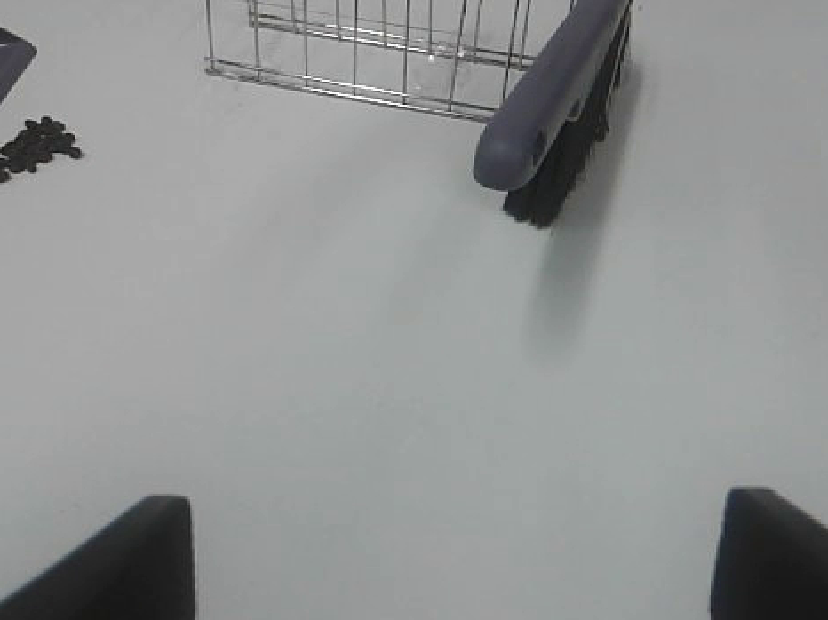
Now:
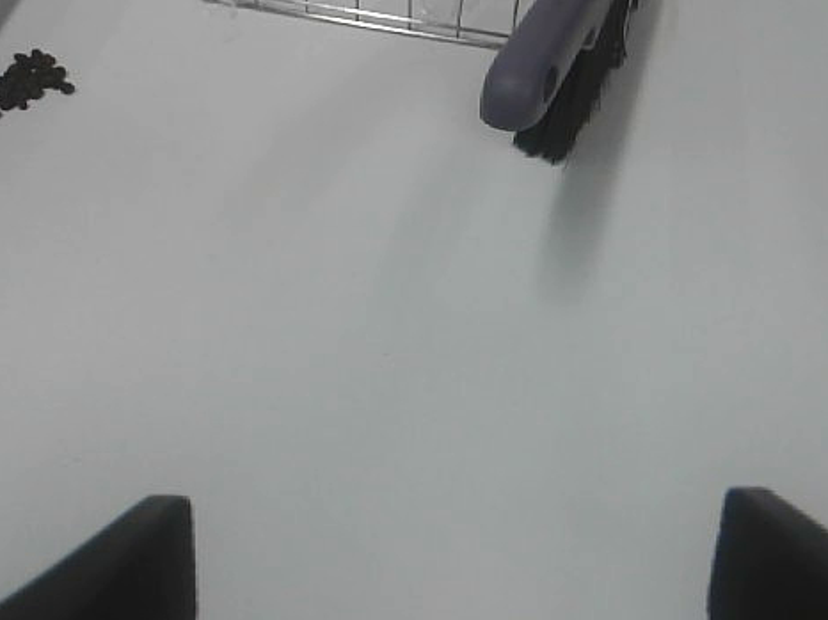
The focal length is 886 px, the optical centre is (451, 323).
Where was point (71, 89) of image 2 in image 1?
[79, 154]
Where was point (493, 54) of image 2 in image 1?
[483, 126]
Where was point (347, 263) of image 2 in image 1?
[342, 319]
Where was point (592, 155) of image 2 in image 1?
[578, 220]
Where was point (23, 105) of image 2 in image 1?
[32, 168]
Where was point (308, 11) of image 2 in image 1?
[307, 85]
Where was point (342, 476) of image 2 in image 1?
[335, 524]
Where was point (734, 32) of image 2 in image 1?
[711, 110]
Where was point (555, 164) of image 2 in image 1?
[542, 228]
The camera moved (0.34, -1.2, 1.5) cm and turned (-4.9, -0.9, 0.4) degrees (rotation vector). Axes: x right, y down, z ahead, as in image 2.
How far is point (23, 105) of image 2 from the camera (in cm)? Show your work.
In image 1: (32, 168)
Lens distortion: small
With the camera's turn undone = (32, 168) rotated by (4.9, 0.9, -0.4) degrees = (40, 93)
Parallax in x = 40 - 23 = 17 px
Pixels from centre = 40 - 451 = -411 px
Depth = (focal length * move right - pixels from centre * move ahead) / parallax = (886 * 0.34 - (-411) * 1.5) / 17 = (301.24 - (-616.5)) / 17 = 917.74 / 17 = 54.0 cm
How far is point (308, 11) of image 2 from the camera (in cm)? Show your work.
In image 1: (307, 85)
Lens distortion: small
With the camera's turn undone = (307, 85) rotated by (4.9, 0.9, -0.4) degrees = (316, 3)
Parallax in x = 316 - 308 = 8 px, too small to triangulate
Depth: about 63.0 cm
